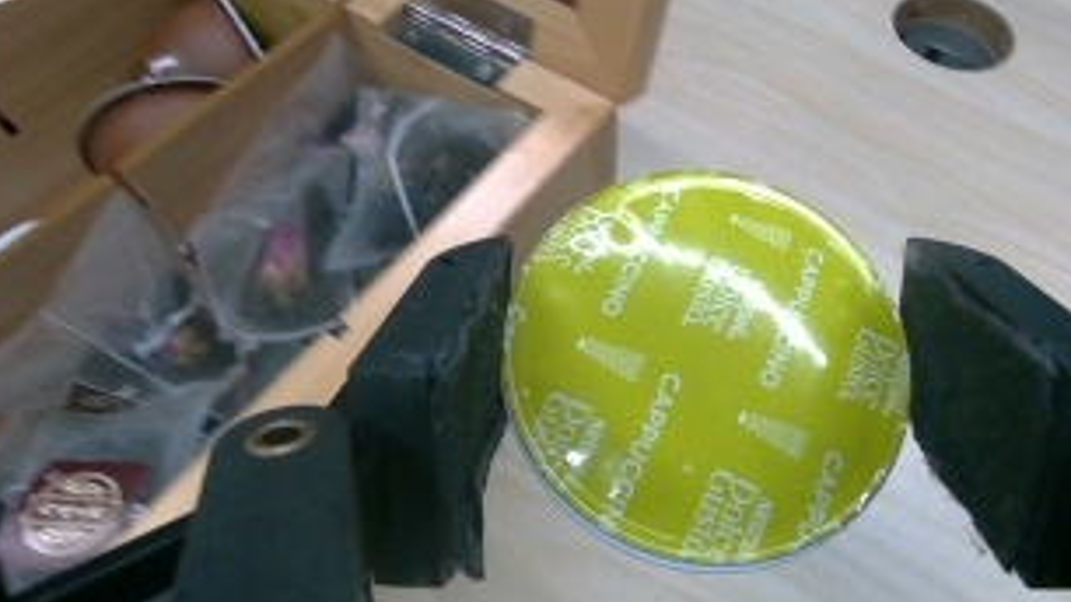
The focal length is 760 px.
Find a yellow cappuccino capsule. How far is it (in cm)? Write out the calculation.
Position in the image: (705, 383)
Edge pixels: (505, 371), (908, 371)
Size in pixels = 908 − 505 = 403 px
True size ≈ 4.5 cm
Depth = focal length × true size / size in pixels = 760 × 4.5 / 403 = 8.5 cm
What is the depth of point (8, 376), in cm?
15.7
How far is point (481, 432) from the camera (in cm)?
7.8
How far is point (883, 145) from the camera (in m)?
0.28
